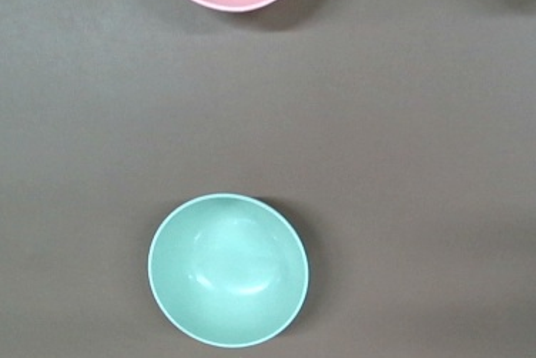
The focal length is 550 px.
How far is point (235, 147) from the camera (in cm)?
48.8
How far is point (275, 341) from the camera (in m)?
0.536
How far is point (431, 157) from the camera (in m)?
0.486
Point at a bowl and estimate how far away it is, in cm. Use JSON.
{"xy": [227, 264], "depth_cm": 51.3}
